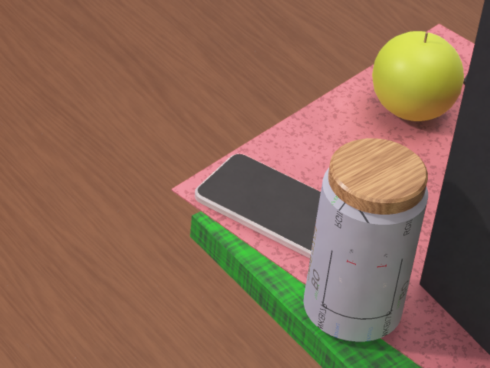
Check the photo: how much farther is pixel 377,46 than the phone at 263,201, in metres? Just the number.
1.42

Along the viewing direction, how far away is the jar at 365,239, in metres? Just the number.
1.13

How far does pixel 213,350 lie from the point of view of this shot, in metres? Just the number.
2.15

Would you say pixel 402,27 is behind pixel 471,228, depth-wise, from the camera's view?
Yes

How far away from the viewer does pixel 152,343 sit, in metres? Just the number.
2.15

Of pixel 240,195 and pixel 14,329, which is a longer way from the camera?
pixel 14,329

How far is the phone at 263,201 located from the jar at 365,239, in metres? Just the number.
0.20

